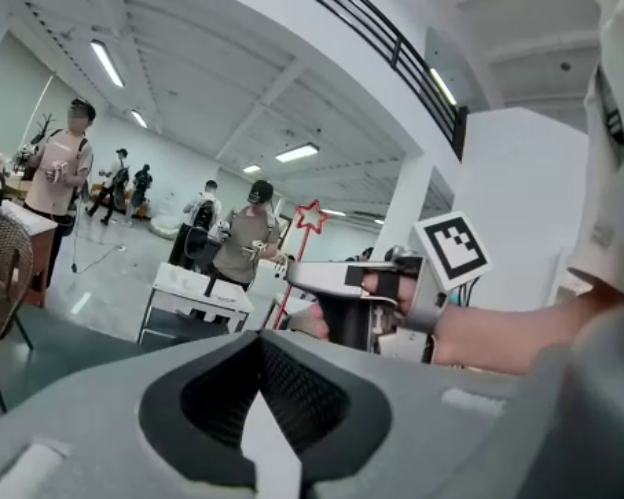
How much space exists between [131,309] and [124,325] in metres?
0.28

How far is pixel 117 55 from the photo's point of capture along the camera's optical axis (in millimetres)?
1373

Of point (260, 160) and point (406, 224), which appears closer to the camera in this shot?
point (406, 224)

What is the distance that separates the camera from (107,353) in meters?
0.80

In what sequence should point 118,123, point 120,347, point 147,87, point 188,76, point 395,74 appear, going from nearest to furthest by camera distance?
point 120,347, point 395,74, point 188,76, point 147,87, point 118,123

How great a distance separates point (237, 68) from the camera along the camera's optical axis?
1.75 metres

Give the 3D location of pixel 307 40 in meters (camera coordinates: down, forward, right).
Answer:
(-1.458, 1.065, 0.056)

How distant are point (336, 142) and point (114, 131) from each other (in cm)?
516.3

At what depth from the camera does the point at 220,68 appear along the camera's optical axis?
1775 mm

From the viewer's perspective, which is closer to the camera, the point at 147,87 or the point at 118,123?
the point at 147,87

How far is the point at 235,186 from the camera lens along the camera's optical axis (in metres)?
4.68

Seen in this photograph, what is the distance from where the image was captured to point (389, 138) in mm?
2383

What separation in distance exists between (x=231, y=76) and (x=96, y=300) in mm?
3039

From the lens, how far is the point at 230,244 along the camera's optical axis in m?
1.72

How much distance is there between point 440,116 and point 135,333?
4.35 meters

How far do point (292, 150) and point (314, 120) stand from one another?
0.66m

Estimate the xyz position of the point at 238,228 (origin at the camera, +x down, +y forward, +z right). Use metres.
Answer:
(-0.174, 1.688, -0.626)

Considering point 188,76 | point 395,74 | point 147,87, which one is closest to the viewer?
point 395,74

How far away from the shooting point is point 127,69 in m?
1.72

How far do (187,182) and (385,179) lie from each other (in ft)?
14.38

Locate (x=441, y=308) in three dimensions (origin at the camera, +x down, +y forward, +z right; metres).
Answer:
(0.049, 0.164, 0.108)

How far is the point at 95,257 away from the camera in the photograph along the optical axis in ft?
6.17

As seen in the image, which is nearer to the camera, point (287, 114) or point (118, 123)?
point (287, 114)
